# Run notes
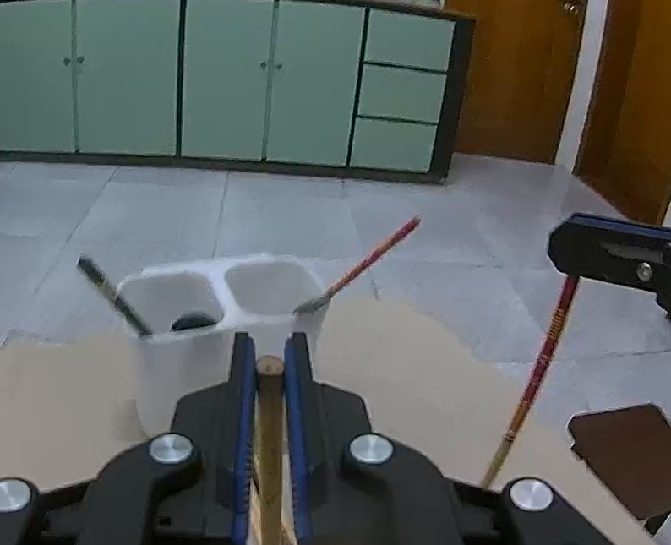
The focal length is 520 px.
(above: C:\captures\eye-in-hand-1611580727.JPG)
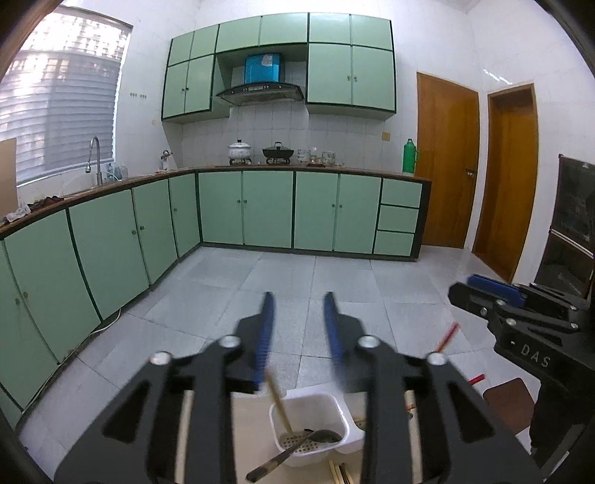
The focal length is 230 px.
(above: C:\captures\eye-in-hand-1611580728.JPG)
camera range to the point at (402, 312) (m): 1.3
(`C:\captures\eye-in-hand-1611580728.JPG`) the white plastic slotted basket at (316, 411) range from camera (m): 0.2
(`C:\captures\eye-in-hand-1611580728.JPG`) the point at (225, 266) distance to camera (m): 1.8
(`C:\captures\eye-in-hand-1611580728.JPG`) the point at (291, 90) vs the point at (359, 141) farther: point at (359, 141)
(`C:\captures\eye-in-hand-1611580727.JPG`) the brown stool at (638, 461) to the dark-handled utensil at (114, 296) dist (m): 0.9
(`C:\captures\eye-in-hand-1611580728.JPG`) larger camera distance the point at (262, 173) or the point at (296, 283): point at (262, 173)
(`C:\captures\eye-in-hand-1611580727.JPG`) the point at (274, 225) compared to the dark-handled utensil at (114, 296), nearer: dark-handled utensil at (114, 296)
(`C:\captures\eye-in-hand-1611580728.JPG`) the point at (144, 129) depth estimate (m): 1.6
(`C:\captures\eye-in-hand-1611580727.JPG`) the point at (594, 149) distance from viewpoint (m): 2.7
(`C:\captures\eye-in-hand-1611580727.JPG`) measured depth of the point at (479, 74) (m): 2.6
